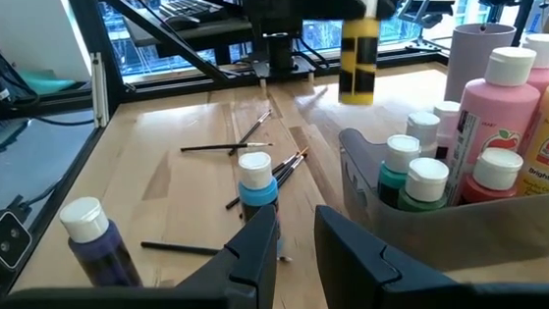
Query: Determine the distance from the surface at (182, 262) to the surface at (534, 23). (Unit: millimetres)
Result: about 4250 mm
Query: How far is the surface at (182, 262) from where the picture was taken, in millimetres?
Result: about 301 mm
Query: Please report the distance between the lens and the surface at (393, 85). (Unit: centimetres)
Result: about 64.9 cm
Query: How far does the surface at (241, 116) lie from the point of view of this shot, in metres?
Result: about 0.573 m
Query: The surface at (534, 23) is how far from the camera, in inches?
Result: about 127.8 in
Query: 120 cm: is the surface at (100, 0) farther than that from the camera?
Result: no
